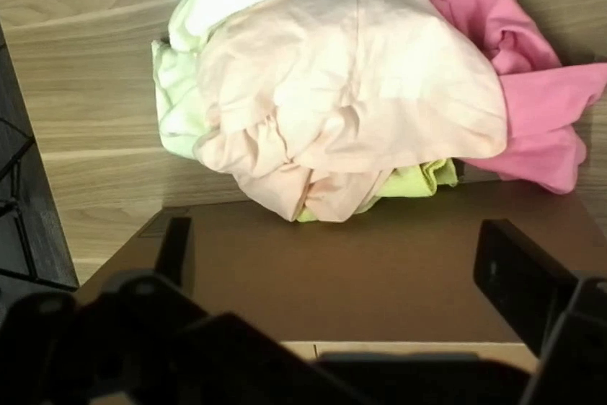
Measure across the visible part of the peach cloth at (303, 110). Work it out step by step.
Physical span ≈ 27.1 cm
Opposite edges: (196, 157), (468, 40)
Apparent span = sqrt((468 - 196)^2 + (157 - 40)^2) = 296 px
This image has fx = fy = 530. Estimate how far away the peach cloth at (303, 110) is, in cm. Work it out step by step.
Depth = focal length * physical span / apparent span = 530 * 27.1 / 296 = 48.5 cm
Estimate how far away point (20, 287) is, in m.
1.932
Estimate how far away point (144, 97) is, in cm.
65.0
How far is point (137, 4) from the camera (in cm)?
61.0
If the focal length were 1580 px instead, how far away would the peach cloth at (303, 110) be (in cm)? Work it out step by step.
Depth = focal length * physical span / apparent span = 1580 * 27.1 / 296 = 144.7 cm
